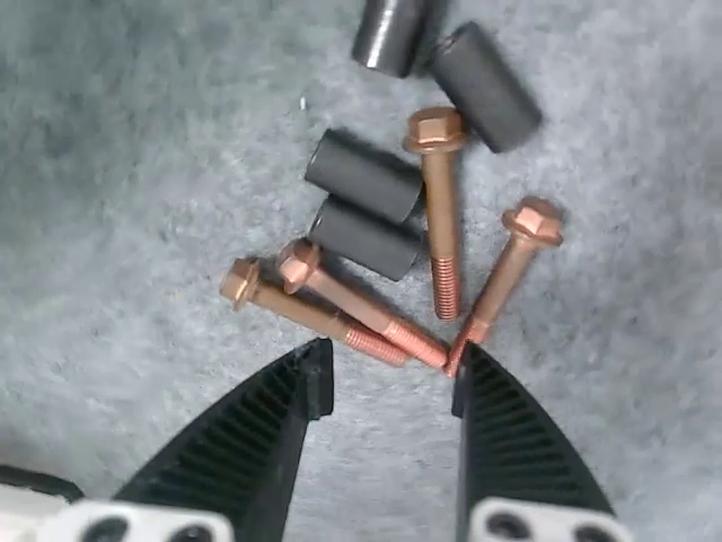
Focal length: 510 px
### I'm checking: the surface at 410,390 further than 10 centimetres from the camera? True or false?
true

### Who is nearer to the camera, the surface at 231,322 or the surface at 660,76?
the surface at 660,76

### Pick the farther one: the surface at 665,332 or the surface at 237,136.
the surface at 665,332

